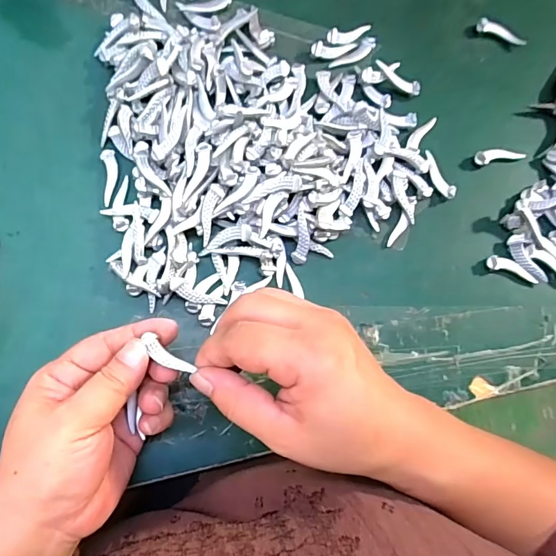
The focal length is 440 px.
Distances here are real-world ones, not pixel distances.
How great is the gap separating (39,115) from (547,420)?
1270 mm

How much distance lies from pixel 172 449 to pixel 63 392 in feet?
0.277

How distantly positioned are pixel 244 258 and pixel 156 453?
0.141 meters

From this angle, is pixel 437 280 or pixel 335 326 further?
pixel 437 280

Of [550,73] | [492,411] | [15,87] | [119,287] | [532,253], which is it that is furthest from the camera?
[492,411]

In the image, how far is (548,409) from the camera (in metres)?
1.151

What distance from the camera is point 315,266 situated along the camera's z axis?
1.027 feet

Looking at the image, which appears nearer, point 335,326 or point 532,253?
point 335,326

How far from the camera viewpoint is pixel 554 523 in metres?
0.234

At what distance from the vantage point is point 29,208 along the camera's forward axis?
0.942ft

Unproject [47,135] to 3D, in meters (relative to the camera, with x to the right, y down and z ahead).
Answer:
(-0.162, -0.098, 0.306)

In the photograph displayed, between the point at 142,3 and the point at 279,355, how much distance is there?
0.295 m

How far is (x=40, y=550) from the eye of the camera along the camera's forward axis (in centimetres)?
18.1

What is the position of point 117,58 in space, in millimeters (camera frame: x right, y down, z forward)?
(-113, -149, 316)

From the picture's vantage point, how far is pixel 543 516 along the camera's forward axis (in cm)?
23.4

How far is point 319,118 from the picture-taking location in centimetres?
34.0

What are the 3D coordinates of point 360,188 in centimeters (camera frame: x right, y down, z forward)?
(5.4, -5.8, 32.1)

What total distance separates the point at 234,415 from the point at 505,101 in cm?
32.5

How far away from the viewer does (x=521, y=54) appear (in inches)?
15.52

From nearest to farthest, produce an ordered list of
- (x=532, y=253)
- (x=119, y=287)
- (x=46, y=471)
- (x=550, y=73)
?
(x=46, y=471) → (x=119, y=287) → (x=532, y=253) → (x=550, y=73)

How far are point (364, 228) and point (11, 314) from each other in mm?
246

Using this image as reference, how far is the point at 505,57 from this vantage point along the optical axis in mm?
391

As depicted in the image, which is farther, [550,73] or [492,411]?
[492,411]
